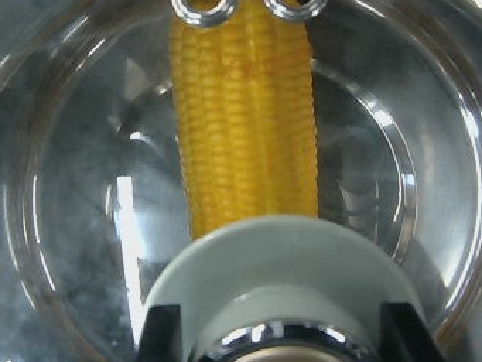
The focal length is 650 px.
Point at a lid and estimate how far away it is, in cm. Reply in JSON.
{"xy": [471, 135], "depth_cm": 25.6}
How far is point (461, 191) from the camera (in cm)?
26.2
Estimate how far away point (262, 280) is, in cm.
16.1
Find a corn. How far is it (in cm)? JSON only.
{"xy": [242, 77], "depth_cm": 22.4}
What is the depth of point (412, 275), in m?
0.276
